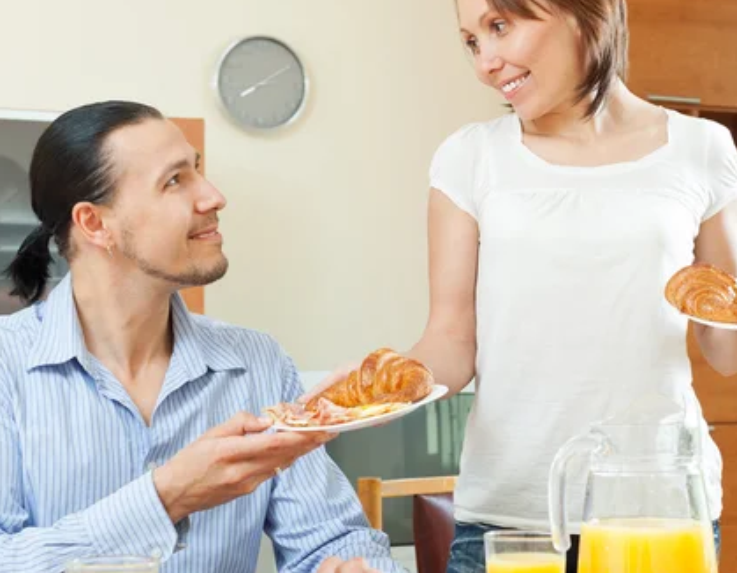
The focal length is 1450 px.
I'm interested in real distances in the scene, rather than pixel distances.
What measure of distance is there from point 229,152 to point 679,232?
99.3 inches

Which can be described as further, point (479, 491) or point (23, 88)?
point (23, 88)

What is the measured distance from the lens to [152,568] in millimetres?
1221

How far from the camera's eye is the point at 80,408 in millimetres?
1806

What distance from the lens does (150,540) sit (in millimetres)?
1523

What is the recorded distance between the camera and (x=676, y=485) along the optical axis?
1.29 meters

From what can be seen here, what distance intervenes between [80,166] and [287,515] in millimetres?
561

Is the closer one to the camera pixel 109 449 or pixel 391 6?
pixel 109 449

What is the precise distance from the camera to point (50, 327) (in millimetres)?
1834

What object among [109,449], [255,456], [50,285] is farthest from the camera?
[50,285]

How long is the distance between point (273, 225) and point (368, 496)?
200cm

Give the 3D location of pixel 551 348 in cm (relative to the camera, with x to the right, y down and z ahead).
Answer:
(23, 8, 183)

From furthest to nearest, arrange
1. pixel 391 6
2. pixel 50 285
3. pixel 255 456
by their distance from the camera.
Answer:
pixel 391 6, pixel 50 285, pixel 255 456

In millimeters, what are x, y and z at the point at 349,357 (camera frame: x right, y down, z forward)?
(-58, 214, 4356)

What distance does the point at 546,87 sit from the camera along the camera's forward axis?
190cm

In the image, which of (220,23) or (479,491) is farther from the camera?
(220,23)

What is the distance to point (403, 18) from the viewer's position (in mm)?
4460

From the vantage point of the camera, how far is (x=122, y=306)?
1.91 metres

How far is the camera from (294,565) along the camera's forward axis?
181 centimetres

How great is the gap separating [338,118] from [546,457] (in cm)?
267

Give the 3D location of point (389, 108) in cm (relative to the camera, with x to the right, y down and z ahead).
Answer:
(6, -54, 444)

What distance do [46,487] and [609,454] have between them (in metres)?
0.77

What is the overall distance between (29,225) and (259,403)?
1808 millimetres
